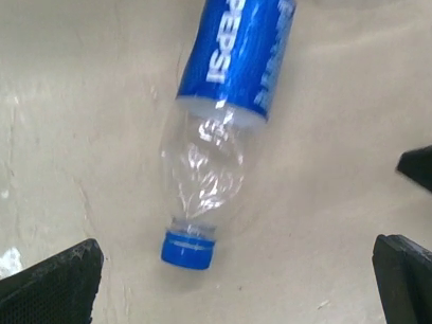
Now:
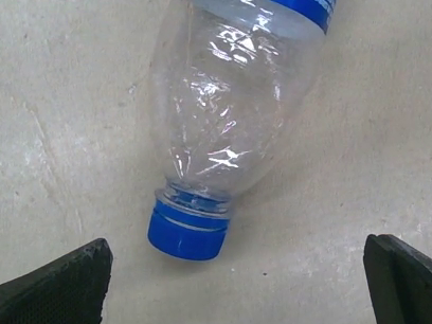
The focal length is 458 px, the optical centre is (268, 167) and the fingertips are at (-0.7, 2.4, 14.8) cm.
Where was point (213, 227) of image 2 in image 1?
[204, 246]
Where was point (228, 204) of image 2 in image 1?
[213, 233]
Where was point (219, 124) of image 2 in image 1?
[205, 180]
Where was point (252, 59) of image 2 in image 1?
[223, 140]
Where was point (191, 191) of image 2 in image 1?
[189, 223]
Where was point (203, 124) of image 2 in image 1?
[195, 180]
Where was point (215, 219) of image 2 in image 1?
[205, 241]
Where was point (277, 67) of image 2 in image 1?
[239, 143]
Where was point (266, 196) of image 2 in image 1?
[237, 233]
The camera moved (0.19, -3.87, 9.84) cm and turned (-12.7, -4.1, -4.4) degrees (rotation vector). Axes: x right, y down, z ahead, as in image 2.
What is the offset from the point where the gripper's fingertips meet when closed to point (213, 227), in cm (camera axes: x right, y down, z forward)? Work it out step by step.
Match in image 1: (204, 246)
Lens distortion: small
With the camera's turn undone = (204, 246) rotated by (12.7, 4.1, 4.4) degrees = (236, 140)
Shift in y = 140 - 227 = -87 px
Pixels from centre = 140 - 167 = -27 px
Depth = (focal length · move down - pixels from centre · move ahead) / shift = (458 · (-3.87) - (-27) · 9.84) / (-87) = (-1772.46 - (-265.68)) / (-87) = -1506.78 / (-87) = 17.3 cm
Right of the camera = (x - centre x) · depth / focal length = (213 - 268) · 17.3 / 458 = -2.1 cm
Down from the camera = (y - centre y) · depth / focal length = (227 - 167) · 17.3 / 458 = 2.3 cm
Offset = (right, down, depth) - fingertips = (-2.1, 2.3, 17.3) - (-0.7, 2.4, 14.8) = (-1.4, -0.1, 2.5) cm
Is that point where the fingertips would close? no
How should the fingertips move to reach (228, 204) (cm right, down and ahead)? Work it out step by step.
Match in image 1: (213, 233)
Lens distortion: small
With the camera's turn undone = (213, 233) rotated by (12.7, 4.1, 4.4) degrees = (245, 128)
Shift in y = 128 - 204 = -76 px
Pixels from centre = 128 - 167 = -39 px
Depth = (focal length · move down - pixels from centre · move ahead) / shift = (458 · (-3.87) - (-39) · 9.84) / (-76) = (-1772.46 - (-383.76)) / (-76) = -1388.7 / (-76) = 18.3 cm
Right of the camera = (x - centre x) · depth / focal length = (228 - 268) · 18.3 / 458 = -1.6 cm
Down from the camera = (y - centre y) · depth / focal length = (204 - 167) · 18.3 / 458 = 1.5 cm
Offset = (right, down, depth) - fingertips = (-1.6, 1.5, 18.3) - (-0.7, 2.4, 14.8) = (-0.9, -0.9, 3.5) cm
Is that point where the fingertips would close? no
